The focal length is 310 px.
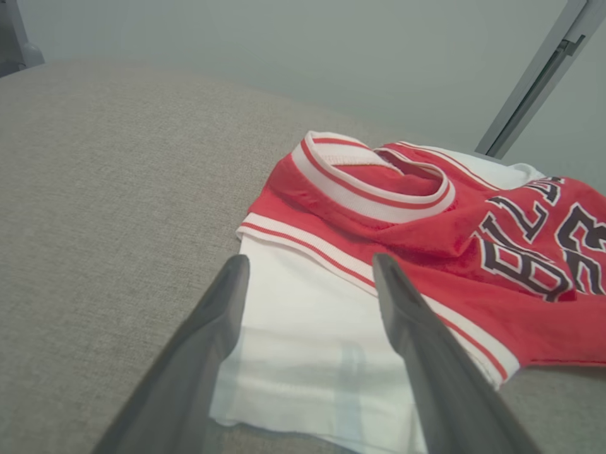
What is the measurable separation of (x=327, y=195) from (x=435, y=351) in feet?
0.412

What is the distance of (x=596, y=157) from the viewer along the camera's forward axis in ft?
2.024

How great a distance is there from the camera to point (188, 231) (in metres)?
0.182

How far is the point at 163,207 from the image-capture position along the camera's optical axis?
0.632 feet

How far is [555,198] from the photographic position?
0.214 m

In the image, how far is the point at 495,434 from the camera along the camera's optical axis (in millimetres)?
49

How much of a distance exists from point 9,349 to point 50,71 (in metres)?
0.318

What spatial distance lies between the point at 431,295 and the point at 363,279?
37 millimetres

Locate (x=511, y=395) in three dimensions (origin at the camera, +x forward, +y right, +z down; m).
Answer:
(0.144, 0.104, 0.085)

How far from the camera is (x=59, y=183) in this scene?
0.195m

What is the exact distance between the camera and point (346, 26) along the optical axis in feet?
1.806

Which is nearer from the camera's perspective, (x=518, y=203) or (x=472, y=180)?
(x=518, y=203)

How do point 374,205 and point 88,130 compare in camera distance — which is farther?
point 88,130

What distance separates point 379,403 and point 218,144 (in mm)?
215

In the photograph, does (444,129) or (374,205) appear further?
(444,129)

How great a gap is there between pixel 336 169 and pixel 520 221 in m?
0.130

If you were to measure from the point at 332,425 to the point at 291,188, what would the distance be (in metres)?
0.129

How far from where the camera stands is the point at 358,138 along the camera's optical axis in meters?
0.319

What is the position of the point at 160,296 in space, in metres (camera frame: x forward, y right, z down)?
(0.152, -0.069, 0.034)

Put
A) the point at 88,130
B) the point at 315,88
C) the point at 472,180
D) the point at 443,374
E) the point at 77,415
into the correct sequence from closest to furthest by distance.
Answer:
the point at 443,374 → the point at 77,415 → the point at 88,130 → the point at 472,180 → the point at 315,88

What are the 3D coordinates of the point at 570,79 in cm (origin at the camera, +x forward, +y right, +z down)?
(54.2, 49.3, -27.4)

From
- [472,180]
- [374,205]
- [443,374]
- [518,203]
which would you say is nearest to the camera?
[443,374]

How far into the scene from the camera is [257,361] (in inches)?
5.18
